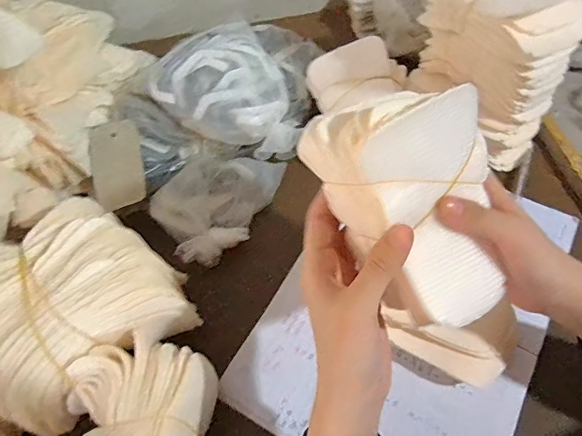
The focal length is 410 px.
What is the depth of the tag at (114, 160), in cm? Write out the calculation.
Edge pixels: (111, 121), (123, 207)
True size ≈ 9.5 cm
Size in pixels = √((123 - 111)² + (207 - 121)²) = 87 px
Distance from the camera = focal length · true size / size in pixels = 410 · 9.5 / 87 = 44.8 cm
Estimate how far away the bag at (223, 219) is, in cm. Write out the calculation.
Edge pixels: (149, 201), (271, 201)
True size ≈ 13.6 cm
Size in pixels = 271 - 149 = 122 px
Distance from the camera = focal length · true size / size in pixels = 410 · 13.6 / 122 = 45.7 cm
